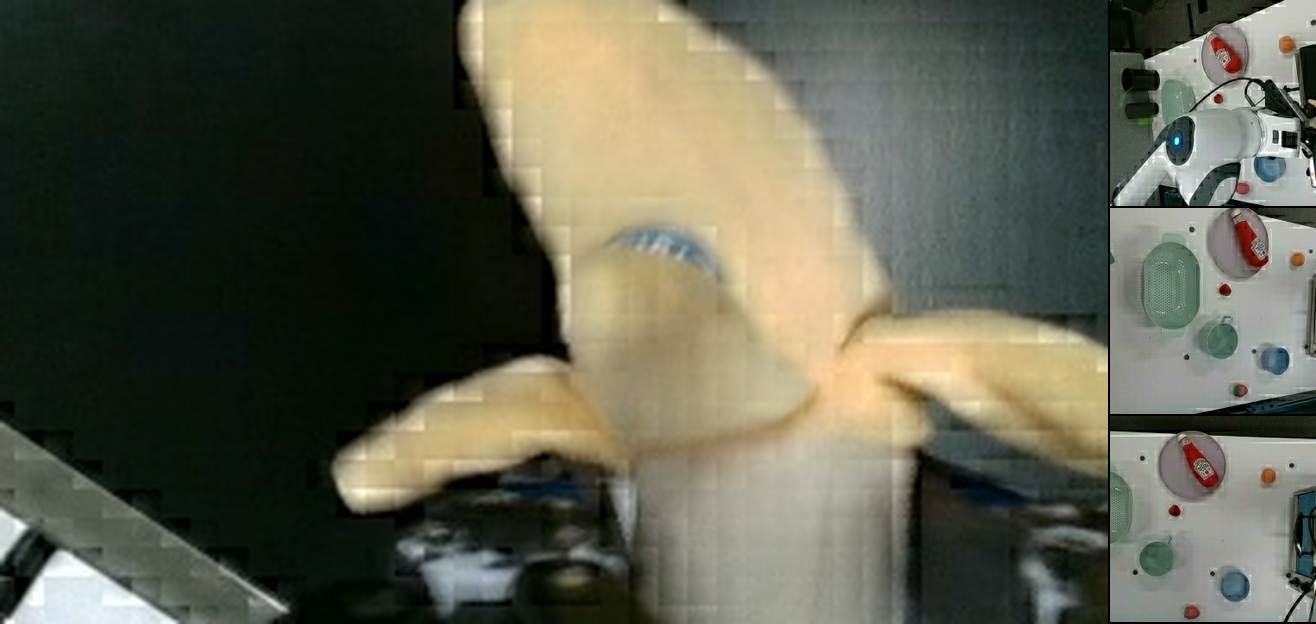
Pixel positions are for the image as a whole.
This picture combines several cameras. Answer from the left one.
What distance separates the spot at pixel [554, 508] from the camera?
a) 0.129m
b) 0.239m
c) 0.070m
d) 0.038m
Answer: a) 0.129m
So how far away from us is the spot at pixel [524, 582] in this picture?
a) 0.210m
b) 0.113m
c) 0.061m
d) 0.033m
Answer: b) 0.113m
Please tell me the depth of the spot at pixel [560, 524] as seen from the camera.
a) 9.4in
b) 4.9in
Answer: b) 4.9in
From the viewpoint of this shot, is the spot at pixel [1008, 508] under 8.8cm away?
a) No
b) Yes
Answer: a) No
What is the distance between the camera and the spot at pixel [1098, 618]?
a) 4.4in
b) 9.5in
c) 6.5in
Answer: a) 4.4in
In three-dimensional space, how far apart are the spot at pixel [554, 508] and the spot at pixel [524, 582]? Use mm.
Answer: 17mm
